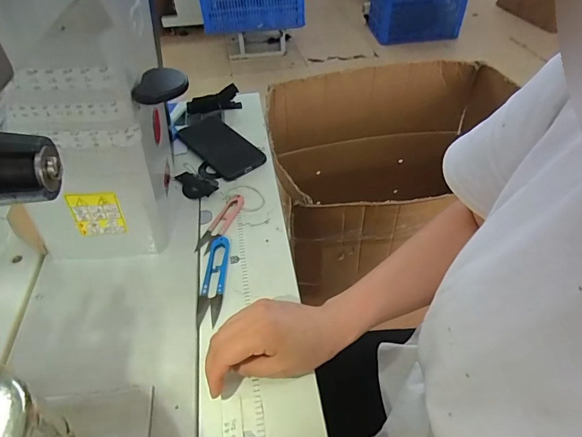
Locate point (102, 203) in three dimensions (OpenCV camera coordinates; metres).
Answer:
(-0.196, -0.016, 0.395)

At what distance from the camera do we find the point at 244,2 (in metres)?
2.27

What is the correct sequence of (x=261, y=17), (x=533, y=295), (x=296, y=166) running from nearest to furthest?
(x=533, y=295) → (x=296, y=166) → (x=261, y=17)

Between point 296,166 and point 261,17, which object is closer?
point 296,166

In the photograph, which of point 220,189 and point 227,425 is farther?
point 220,189

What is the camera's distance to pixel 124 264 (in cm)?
45.0

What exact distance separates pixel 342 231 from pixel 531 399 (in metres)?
0.53

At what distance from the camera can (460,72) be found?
1.06m

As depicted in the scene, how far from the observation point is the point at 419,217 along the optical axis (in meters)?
0.74

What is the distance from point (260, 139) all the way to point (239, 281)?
0.912ft

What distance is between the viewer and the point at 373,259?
811 mm

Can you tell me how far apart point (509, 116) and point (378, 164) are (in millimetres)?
1053

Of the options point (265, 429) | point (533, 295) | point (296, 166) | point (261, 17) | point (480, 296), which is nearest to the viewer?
point (533, 295)

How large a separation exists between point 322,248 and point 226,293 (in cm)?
38.9

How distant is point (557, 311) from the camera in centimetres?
22.0

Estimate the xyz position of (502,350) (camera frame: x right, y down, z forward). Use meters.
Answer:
(0.135, 0.084, 0.242)

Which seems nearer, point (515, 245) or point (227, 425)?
point (515, 245)

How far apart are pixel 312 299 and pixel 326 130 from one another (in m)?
0.57

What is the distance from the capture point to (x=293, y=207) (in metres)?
0.71

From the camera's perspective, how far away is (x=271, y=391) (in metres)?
0.36

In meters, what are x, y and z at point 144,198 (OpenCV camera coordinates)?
(-0.155, -0.022, 0.403)

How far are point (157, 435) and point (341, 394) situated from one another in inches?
11.12

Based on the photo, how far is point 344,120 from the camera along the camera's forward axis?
118.6cm
